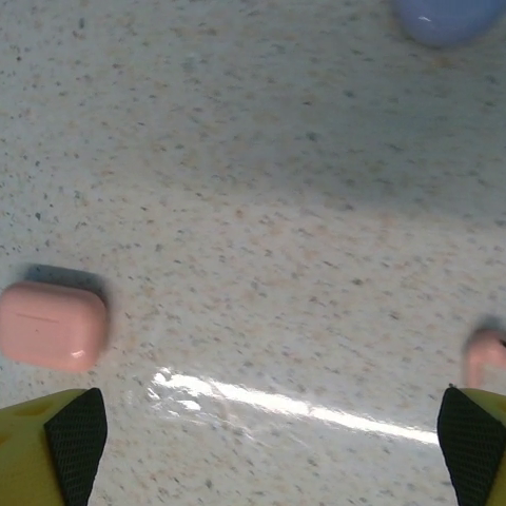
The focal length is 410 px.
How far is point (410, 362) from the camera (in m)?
0.201
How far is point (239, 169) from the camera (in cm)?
20.8
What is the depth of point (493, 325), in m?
0.194
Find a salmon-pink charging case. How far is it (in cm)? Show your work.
Pixel: (51, 326)
Endpoints: (43, 366), (57, 286)
Apparent size = √((57 - 43)² + (366 - 286)²) = 81 px
Actual size ≈ 4.2 cm
Distance from the camera = focal length · actual size / apparent size = 410 · 4.2 / 81 = 21.3 cm
